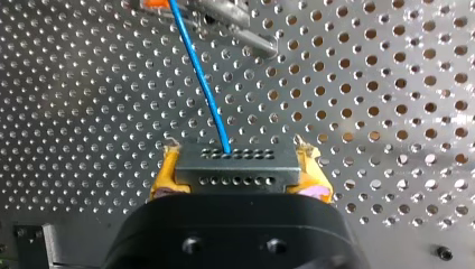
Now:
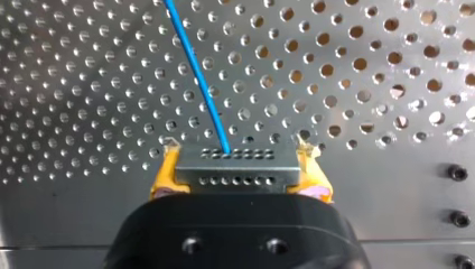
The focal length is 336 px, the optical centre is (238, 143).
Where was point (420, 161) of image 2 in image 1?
[418, 239]
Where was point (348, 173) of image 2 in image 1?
[360, 240]
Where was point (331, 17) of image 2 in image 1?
[356, 121]
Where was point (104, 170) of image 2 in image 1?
hidden
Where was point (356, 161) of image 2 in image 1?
[367, 232]
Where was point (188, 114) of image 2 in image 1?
hidden
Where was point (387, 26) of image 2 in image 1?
[399, 133]
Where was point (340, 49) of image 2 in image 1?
[361, 145]
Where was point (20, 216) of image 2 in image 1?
[77, 240]
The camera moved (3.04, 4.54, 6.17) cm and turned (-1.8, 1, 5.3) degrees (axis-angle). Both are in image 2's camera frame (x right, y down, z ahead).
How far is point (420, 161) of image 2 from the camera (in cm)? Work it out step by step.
Same point in image 1: (418, 239)
Lens distortion: small
Without the rotation = (418, 239) rotated by (1.8, -1, -5.3) degrees = (417, 210)
Shift in y = 210 − 161 = 49 px
Pixels from centre = 210 − 143 = 67 px
Depth = (focal length × move down − pixels from centre × move ahead) / shift = (336 × 4.54 − 67 × 6.17) / 49 = (1525.44 − 413.39) / 49 = 1112.05 / 49 = 22.7 cm
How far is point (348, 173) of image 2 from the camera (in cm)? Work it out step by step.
Same point in image 1: (360, 240)
Lens distortion: small
Without the rotation = (360, 240) rotated by (1.8, -1, -5.3) degrees = (360, 217)
Shift in y = 217 − 173 = 44 px
Pixels from centre = 217 − 143 = 74 px
Depth = (focal length × move down − pixels from centre × move ahead) / shift = (336 × 4.54 − 74 × 6.17) / 44 = (1525.44 − 456.58) / 44 = 1068.86 / 44 = 24.3 cm
